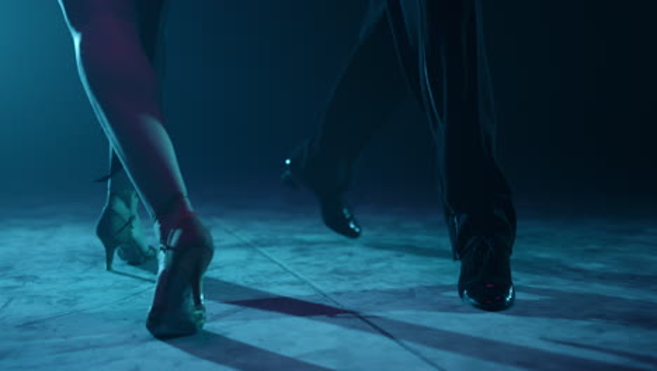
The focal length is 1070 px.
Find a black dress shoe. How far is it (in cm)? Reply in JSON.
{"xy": [324, 198], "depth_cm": 242.1}
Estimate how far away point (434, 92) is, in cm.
185.4
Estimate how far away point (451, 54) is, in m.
1.815
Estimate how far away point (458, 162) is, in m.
1.826
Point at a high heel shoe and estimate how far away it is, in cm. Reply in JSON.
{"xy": [181, 280], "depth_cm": 165.0}
